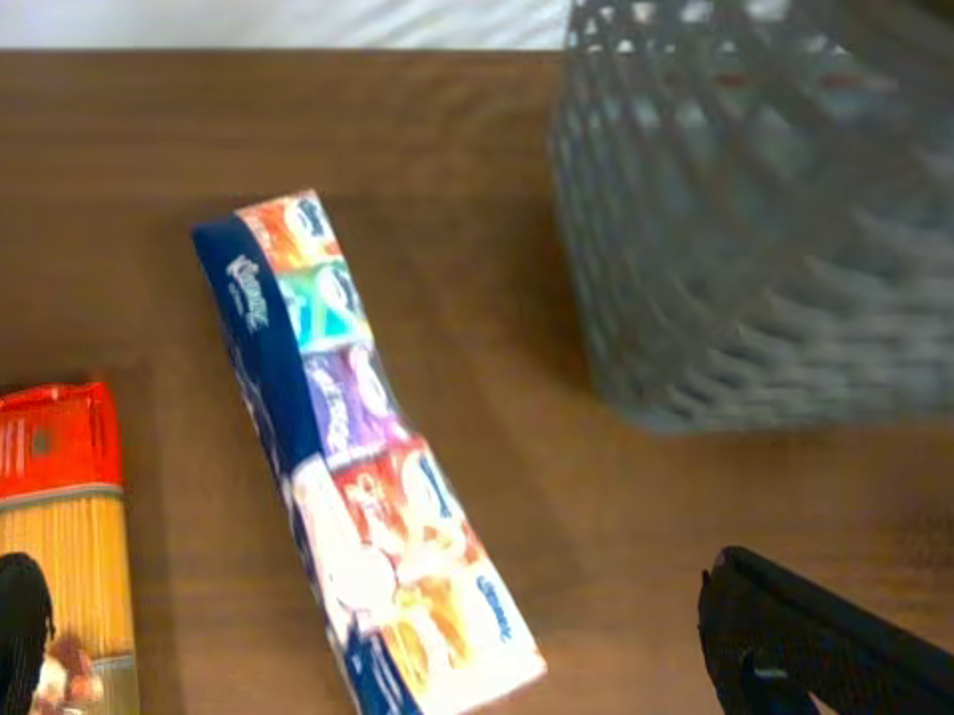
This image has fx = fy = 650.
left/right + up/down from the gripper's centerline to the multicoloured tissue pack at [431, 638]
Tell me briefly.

Approximately 0.017 metres right and 0.135 metres down.

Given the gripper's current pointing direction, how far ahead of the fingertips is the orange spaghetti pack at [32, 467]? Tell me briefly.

0.180 metres from the fingertips.

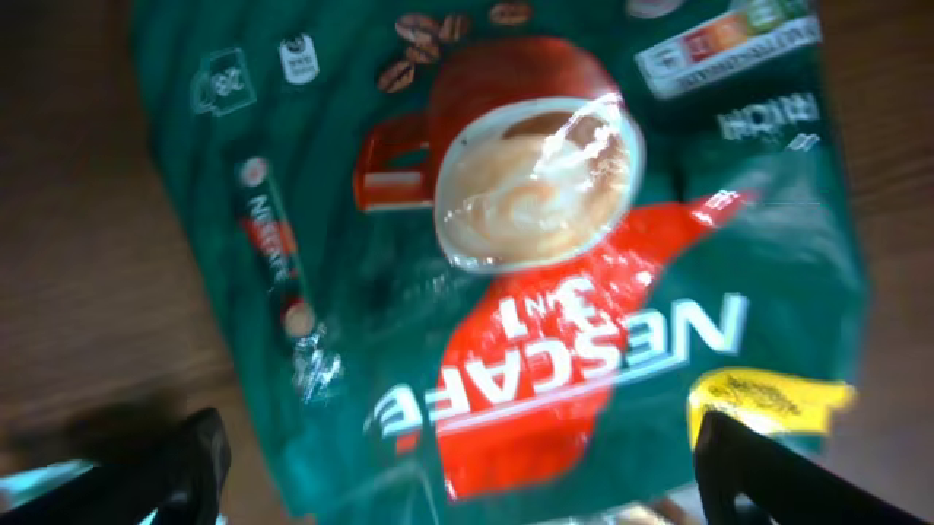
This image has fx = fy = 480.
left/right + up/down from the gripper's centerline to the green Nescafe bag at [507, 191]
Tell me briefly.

Approximately 0.011 metres right and 0.037 metres up.

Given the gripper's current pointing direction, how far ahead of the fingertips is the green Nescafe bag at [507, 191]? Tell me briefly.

0.046 metres from the fingertips.

